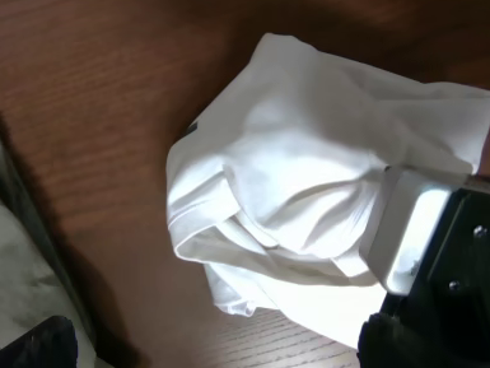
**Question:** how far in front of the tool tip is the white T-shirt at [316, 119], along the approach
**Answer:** 0.159 m

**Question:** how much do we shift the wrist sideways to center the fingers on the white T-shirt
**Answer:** right by 0.056 m

